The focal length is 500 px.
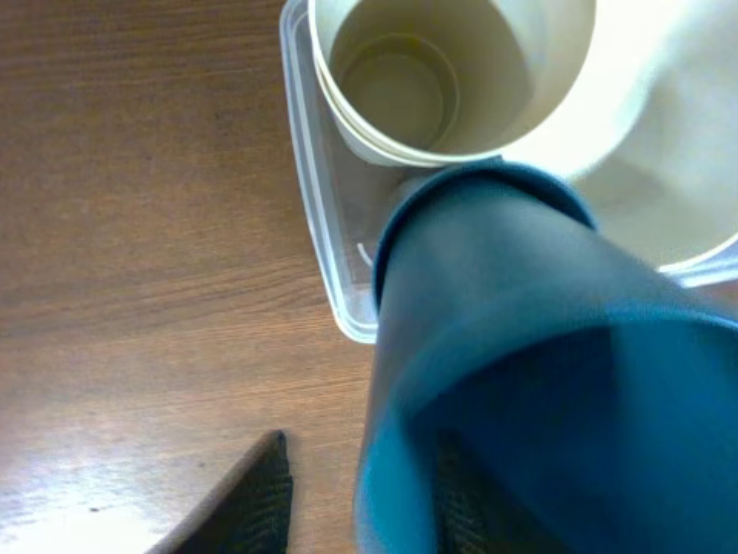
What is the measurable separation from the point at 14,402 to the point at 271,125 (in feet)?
0.923

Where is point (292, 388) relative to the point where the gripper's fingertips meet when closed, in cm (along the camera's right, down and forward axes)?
(-5.6, 5.0, 28.1)

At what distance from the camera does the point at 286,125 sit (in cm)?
34.9

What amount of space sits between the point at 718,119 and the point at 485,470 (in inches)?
12.72

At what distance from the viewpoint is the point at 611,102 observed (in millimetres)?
326

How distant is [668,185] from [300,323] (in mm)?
265

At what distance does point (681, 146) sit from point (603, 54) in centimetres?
7.7

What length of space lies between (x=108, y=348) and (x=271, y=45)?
0.247 metres

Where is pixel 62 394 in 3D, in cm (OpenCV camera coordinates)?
(-22.9, 8.8, 36.9)

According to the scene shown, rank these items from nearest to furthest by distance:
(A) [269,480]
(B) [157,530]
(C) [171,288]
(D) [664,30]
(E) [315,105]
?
1. (A) [269,480]
2. (E) [315,105]
3. (D) [664,30]
4. (C) [171,288]
5. (B) [157,530]

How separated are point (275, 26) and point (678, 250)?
291 mm

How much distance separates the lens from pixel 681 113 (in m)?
0.317

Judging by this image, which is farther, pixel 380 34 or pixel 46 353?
pixel 46 353

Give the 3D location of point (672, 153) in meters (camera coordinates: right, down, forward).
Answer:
(0.196, -0.080, 0.322)

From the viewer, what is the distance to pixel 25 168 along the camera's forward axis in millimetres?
345

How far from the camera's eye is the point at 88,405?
371 mm

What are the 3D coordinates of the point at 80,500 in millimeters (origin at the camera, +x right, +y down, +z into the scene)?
(-223, 174, 381)

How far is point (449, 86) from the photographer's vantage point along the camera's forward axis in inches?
13.18

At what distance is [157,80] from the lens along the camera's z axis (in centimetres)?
34.1

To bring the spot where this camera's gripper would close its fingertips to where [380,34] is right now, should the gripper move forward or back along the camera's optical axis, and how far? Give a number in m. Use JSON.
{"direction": "forward", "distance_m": 0.208}

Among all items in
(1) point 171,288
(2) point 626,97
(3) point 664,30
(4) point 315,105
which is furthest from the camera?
(1) point 171,288

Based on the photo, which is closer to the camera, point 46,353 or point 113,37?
point 113,37

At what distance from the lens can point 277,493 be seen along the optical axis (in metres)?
0.081

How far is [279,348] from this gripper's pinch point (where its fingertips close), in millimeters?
284

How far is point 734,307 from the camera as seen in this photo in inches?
15.01

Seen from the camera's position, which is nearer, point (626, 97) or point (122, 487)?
point (626, 97)

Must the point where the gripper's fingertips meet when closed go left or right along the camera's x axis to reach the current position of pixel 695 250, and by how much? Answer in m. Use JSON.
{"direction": "right", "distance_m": 0.183}
